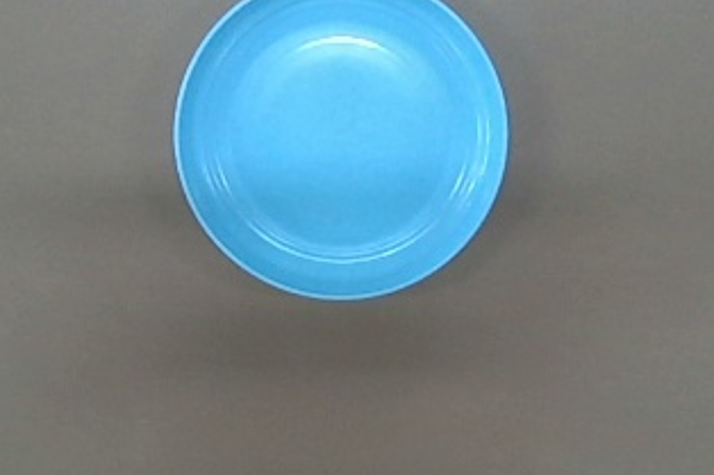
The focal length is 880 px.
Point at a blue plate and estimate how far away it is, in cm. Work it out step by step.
Pixel: (339, 107)
Endpoints: (176, 134), (505, 134)
Apparent size = 505 - 176 = 329 px
Actual size ≈ 19.4 cm
Depth = focal length × actual size / apparent size = 880 × 19.4 / 329 = 51.9 cm
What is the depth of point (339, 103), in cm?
53.5
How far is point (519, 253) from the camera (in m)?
0.562
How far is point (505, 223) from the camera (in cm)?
55.8
